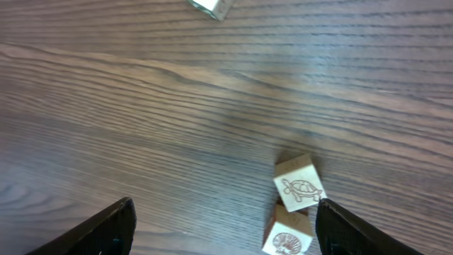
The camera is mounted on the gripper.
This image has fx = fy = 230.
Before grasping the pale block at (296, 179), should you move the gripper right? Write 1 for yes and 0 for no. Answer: 1
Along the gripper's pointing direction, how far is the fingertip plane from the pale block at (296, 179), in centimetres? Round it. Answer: approximately 7 centimetres
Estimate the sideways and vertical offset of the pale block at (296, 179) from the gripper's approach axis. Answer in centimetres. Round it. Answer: 5 centimetres to the right and 4 centimetres down
